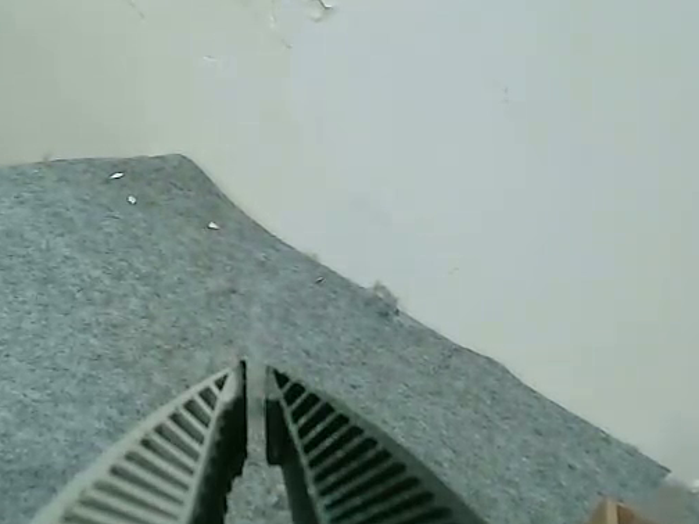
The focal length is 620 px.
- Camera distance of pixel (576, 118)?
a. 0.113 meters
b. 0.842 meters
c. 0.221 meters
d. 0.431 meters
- d
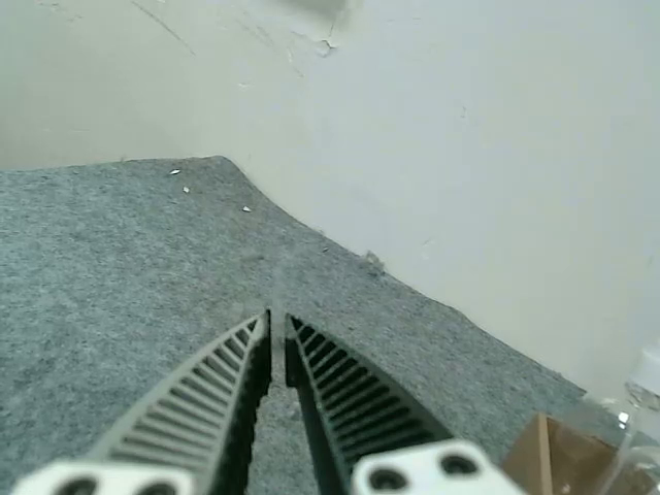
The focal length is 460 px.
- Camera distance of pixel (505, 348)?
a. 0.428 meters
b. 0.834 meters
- a
